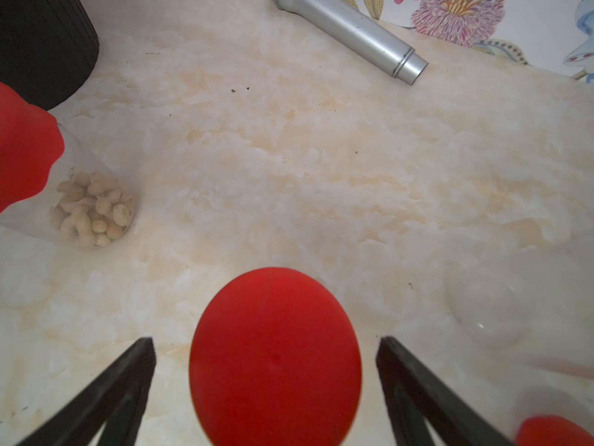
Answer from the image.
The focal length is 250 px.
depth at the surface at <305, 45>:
0.323 meters.
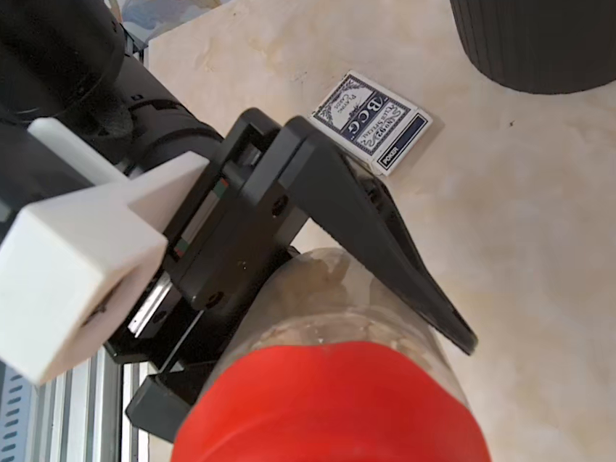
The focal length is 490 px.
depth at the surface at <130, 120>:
0.189 meters.
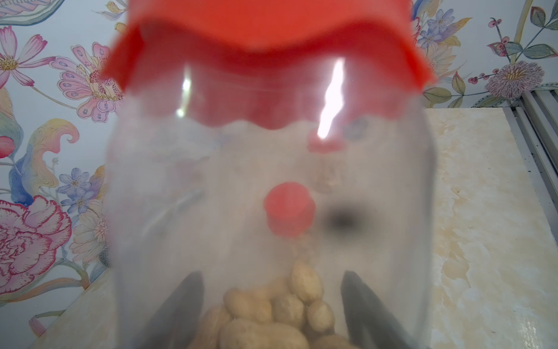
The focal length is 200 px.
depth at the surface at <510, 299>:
0.252 meters.
